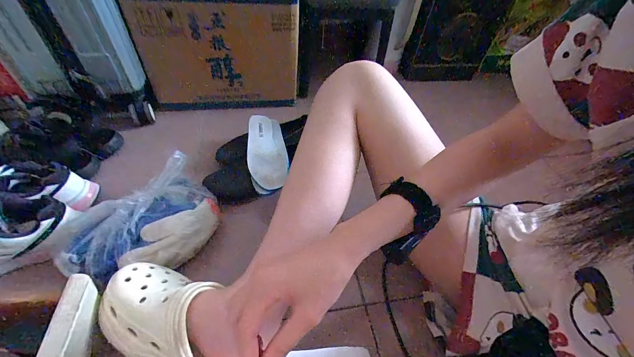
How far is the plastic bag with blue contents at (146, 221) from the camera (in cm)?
47.8
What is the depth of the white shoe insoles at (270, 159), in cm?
63.3
